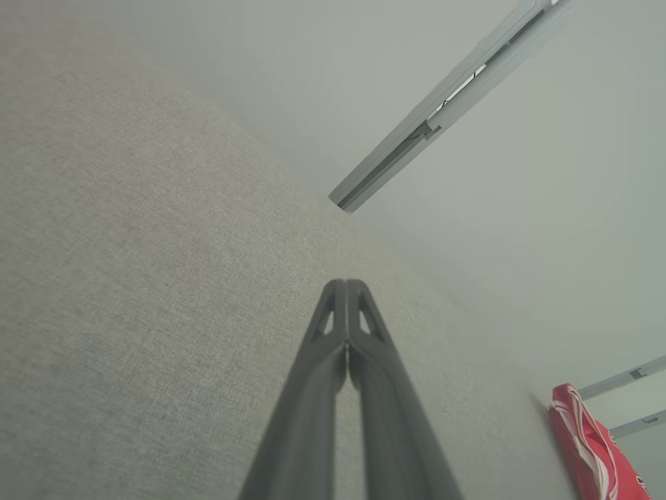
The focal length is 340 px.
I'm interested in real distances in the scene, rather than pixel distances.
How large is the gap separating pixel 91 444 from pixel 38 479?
0.066 feet

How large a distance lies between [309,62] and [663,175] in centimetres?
77.3

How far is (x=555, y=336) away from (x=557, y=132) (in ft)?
2.02

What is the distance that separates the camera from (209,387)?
7.40 inches

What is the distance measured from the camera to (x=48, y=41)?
0.927ft

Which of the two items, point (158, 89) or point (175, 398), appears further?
point (158, 89)

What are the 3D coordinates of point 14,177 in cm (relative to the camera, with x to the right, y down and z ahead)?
(-17.3, -4.0, 19.0)

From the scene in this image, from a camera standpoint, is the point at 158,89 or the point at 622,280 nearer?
the point at 158,89

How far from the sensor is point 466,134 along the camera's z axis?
26.99 inches

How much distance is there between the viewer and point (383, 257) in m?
0.45

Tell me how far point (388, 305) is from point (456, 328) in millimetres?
164

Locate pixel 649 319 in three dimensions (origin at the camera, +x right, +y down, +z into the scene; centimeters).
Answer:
(90.3, 19.8, 88.7)

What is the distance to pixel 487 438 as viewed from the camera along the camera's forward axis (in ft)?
1.12

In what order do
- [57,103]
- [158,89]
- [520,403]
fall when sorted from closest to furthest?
[57,103], [158,89], [520,403]

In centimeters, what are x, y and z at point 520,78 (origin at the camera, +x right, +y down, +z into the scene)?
(34.9, -32.1, 61.7)

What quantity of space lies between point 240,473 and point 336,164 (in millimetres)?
648

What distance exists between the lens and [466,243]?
0.82 metres

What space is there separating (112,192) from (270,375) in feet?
0.51

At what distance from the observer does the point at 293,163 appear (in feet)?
2.47

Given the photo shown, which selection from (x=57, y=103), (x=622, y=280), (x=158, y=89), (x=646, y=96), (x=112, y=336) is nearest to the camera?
(x=112, y=336)

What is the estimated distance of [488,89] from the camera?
633 mm

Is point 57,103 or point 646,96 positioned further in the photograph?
point 646,96

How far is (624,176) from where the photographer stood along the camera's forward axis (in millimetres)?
686
